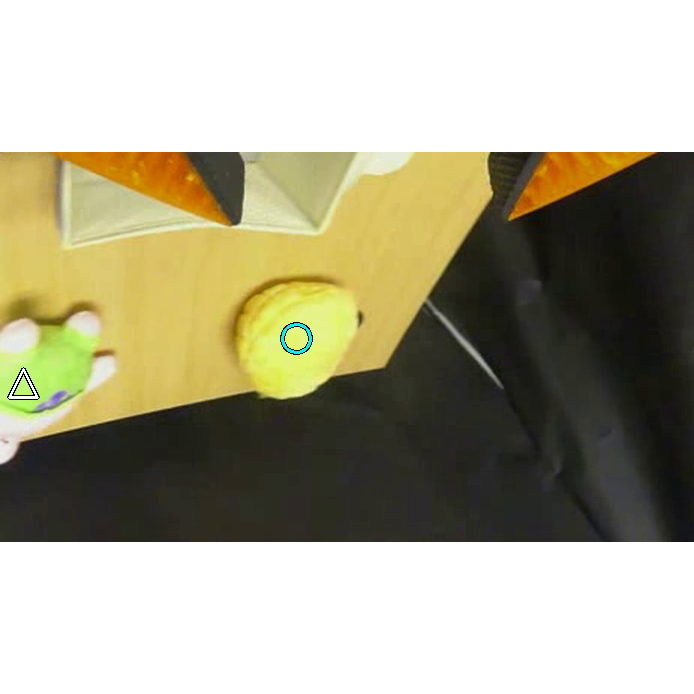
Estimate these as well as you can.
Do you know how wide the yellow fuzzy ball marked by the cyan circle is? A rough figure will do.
roughly 14 cm

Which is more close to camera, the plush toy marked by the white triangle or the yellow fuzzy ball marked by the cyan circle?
the plush toy

